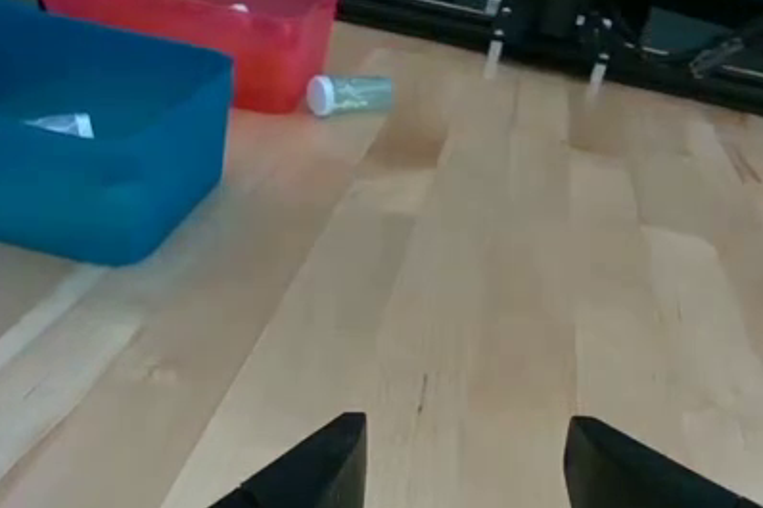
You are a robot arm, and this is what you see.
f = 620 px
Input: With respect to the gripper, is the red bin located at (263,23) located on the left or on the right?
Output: left
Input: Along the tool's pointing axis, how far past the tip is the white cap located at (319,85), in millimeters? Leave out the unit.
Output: 382
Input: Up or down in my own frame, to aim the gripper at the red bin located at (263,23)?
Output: up
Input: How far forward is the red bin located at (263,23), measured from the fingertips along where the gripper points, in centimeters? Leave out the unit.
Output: 35.7
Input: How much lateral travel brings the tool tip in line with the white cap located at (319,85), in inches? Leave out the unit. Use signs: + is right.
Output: -3.1
